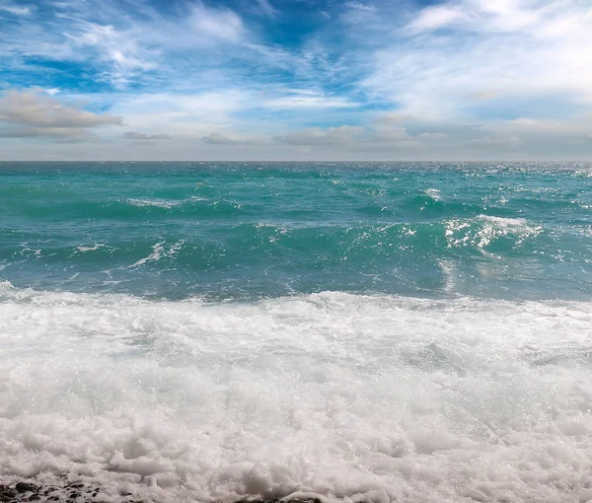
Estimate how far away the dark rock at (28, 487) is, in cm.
362.9
